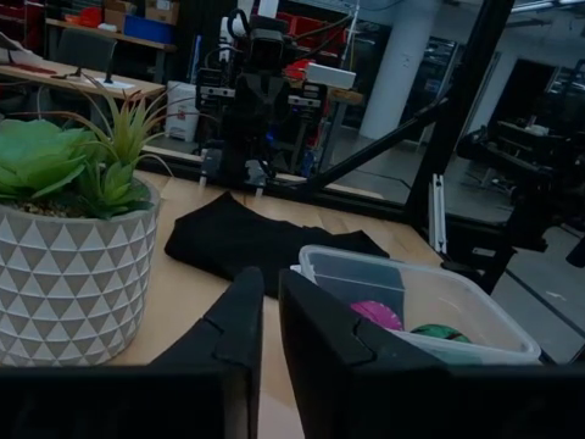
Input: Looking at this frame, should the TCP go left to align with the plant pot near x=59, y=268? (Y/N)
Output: Y.
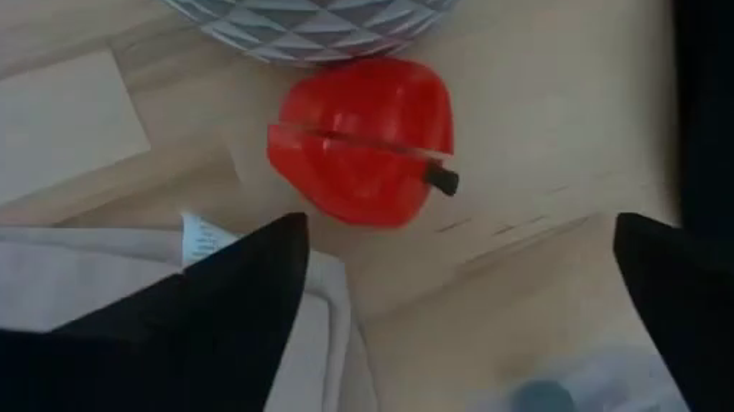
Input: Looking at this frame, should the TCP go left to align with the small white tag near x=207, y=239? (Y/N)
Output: Y.
